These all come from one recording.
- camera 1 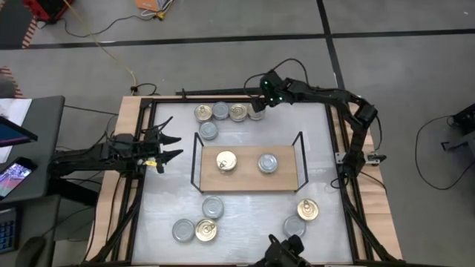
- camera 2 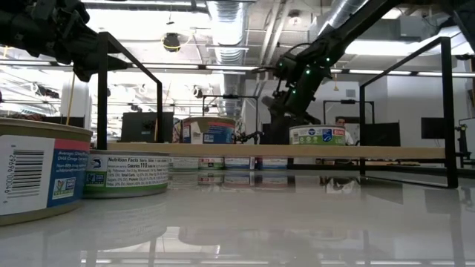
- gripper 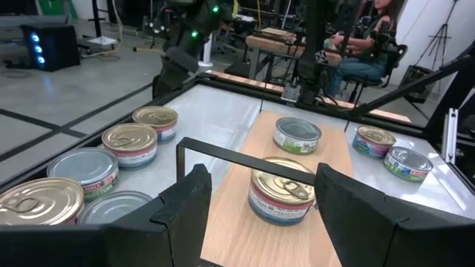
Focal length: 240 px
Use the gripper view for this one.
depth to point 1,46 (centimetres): 315.8
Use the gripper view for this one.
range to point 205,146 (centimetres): 16.9
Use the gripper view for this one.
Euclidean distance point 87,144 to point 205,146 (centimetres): 36.1
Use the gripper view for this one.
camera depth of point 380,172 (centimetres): 53.2
